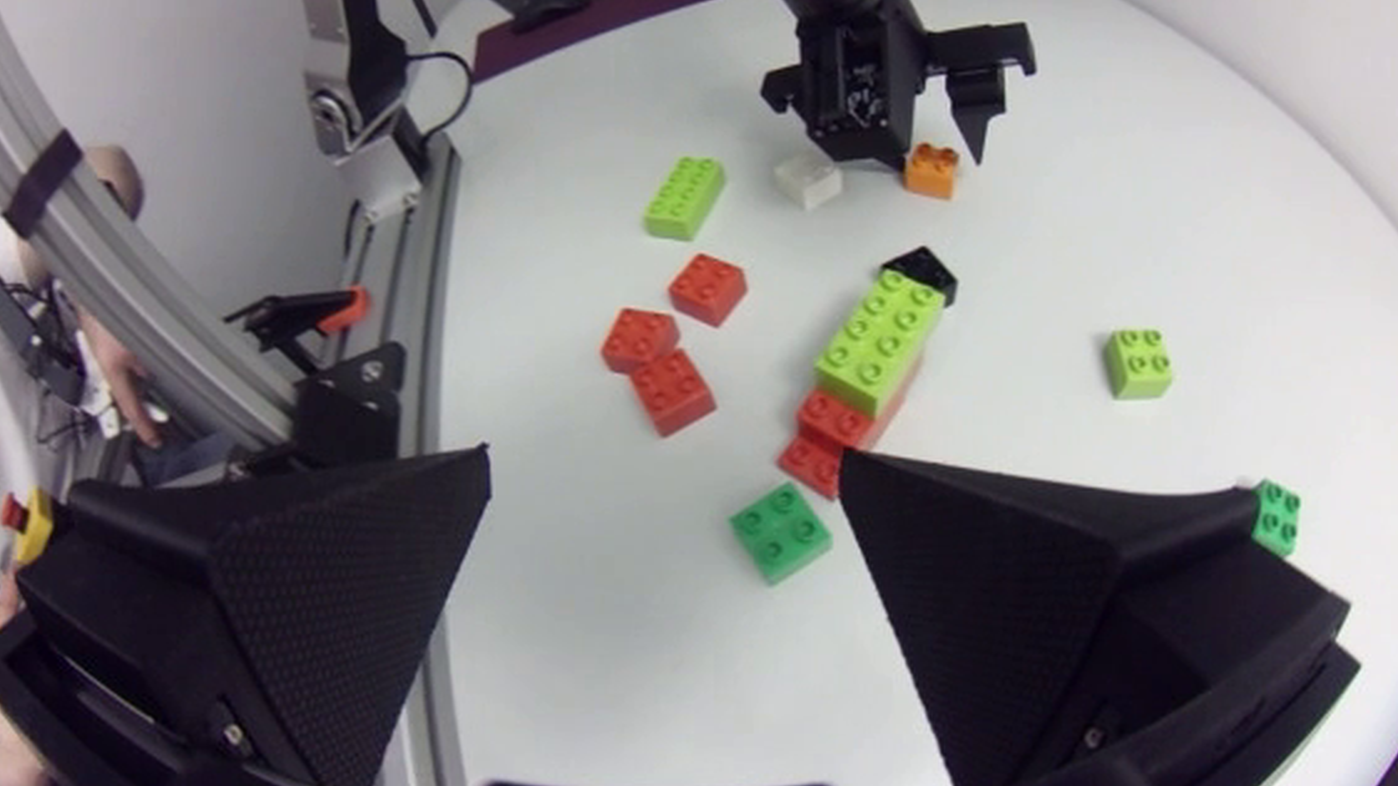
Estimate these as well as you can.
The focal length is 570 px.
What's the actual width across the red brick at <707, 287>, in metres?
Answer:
About 0.033m.
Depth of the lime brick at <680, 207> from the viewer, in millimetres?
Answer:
Roughly 355mm.
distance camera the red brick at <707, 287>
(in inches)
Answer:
The red brick at <707, 287> sits about 12.0in away.
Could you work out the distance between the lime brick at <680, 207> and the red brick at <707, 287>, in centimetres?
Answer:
Straight line: 7.4cm.
